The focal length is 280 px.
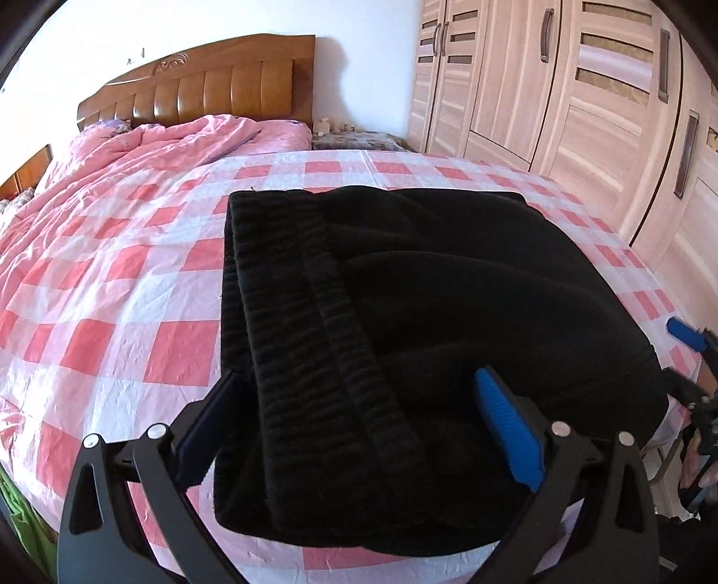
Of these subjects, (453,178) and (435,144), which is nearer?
(453,178)

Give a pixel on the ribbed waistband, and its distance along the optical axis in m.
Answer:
(287, 342), 0.096 m

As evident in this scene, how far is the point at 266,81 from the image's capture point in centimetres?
112.9

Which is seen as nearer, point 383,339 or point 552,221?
point 383,339

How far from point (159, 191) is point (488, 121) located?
103.4cm

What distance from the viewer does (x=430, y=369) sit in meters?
0.10

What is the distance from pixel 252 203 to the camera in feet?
0.41

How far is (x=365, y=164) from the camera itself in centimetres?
42.9

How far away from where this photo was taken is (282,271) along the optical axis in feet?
0.37

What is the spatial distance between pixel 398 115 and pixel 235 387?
189.6 centimetres

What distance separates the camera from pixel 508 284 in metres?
0.13

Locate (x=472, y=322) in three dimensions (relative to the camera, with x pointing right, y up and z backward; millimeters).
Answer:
(53, -12, -122)

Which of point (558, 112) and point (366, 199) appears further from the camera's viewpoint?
point (558, 112)

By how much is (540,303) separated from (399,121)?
1.84 metres

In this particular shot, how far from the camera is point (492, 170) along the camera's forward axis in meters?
0.50

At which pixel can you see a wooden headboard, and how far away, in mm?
(211,86), 1065 mm

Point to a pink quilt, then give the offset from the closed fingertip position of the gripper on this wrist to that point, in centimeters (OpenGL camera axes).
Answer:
[148,153], offset (-79.7, 57.9, -59.7)

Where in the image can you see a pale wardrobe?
(584,90)

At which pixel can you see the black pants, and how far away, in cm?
[440,315], 12.1 cm

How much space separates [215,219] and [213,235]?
39mm

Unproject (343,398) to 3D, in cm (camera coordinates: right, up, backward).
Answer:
(-0.5, -3.2, -8.4)

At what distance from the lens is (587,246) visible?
322mm
